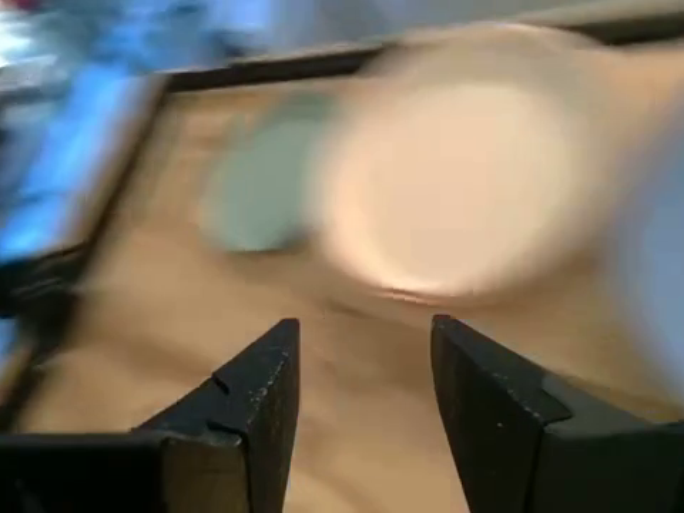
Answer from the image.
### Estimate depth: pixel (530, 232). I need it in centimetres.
~27.5 cm

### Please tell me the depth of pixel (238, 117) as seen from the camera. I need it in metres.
~0.559 m

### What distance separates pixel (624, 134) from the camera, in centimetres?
~26.8 cm

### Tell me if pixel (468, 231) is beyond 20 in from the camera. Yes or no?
no

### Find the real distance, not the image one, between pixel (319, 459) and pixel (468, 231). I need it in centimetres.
~20.0 cm

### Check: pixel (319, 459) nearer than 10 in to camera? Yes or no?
no

